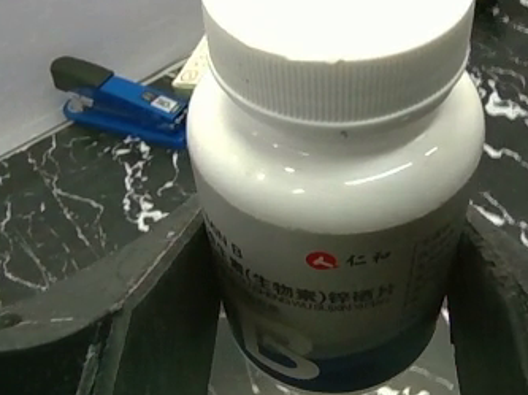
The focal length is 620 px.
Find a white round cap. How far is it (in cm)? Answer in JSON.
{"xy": [338, 15], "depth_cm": 8.0}
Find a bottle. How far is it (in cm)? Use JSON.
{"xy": [338, 113], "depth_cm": 7.9}
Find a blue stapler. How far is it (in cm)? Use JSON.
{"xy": [108, 102], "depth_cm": 57.3}
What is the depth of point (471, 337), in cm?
11.4
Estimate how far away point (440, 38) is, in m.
0.078
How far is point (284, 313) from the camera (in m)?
0.107
